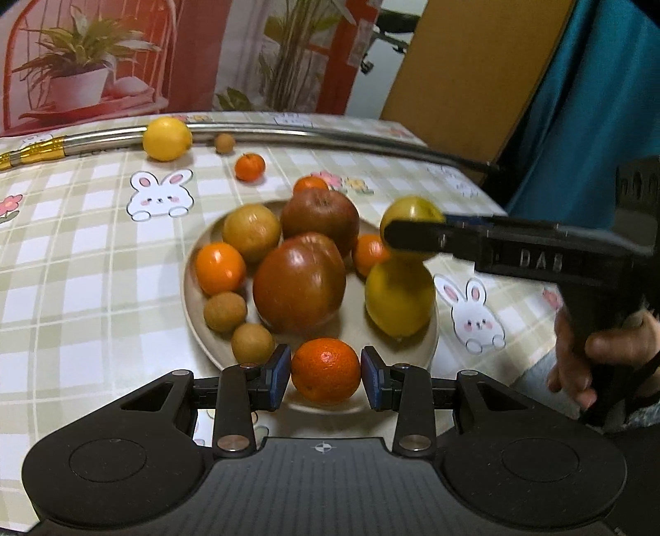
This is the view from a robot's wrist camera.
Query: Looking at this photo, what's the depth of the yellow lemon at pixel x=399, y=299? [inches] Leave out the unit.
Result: 7.9
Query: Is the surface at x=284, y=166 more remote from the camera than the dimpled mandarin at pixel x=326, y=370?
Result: yes
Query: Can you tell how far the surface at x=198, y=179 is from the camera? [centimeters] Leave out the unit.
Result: 30.8
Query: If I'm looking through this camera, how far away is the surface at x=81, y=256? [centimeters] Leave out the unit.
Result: 19.8
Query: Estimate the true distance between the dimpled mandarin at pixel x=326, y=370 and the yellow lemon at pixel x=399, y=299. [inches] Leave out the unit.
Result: 3.6
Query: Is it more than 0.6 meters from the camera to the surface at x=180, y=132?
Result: no
